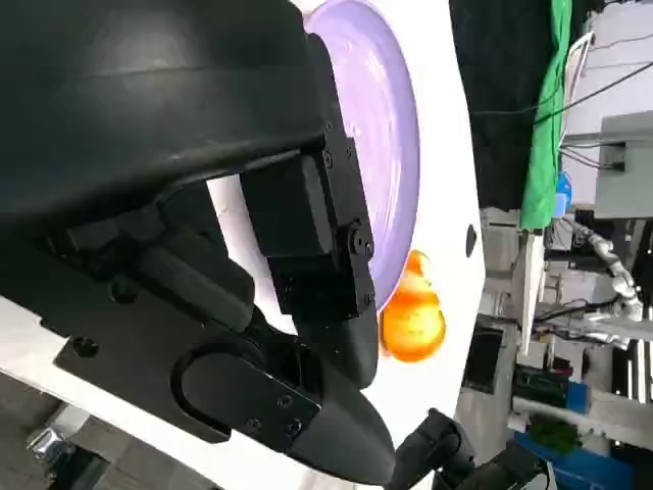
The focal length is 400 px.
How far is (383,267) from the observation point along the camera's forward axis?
313mm

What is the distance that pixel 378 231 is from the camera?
0.313m

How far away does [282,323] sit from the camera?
24.3cm
